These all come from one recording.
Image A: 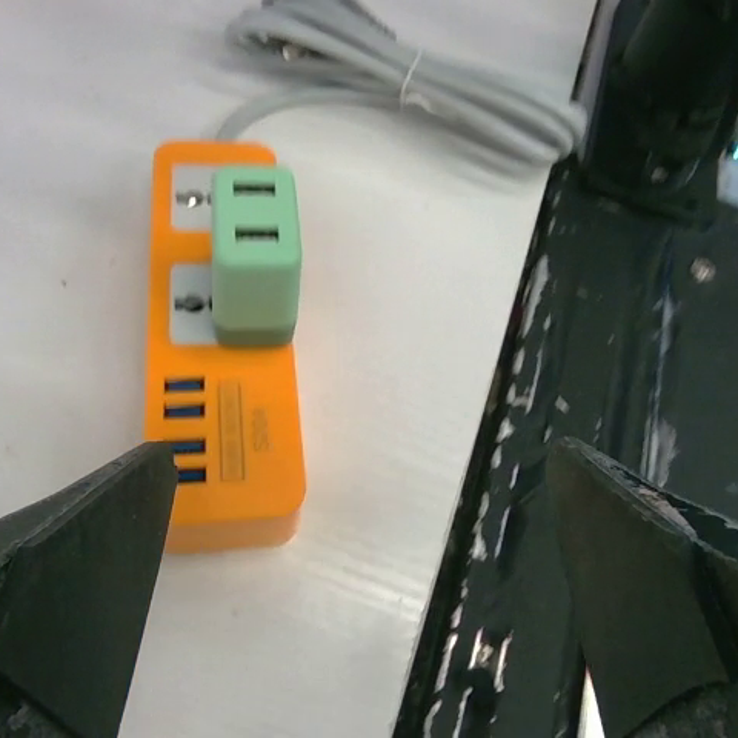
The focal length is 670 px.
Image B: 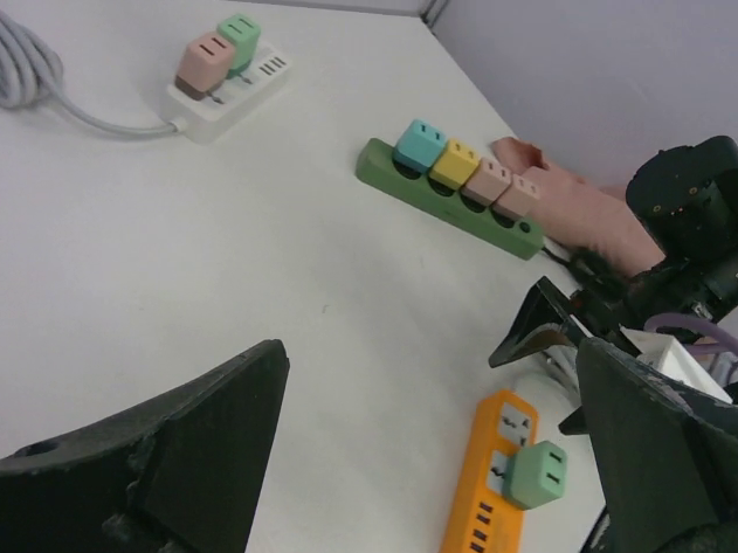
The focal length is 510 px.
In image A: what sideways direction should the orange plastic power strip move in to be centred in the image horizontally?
right
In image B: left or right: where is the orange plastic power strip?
right
